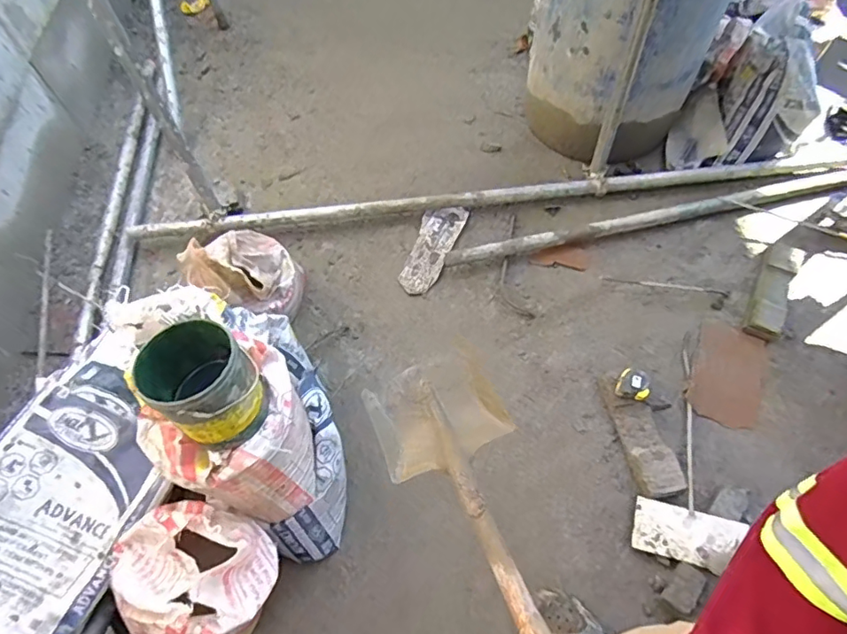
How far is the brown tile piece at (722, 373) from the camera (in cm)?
152.2
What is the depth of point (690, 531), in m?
1.273
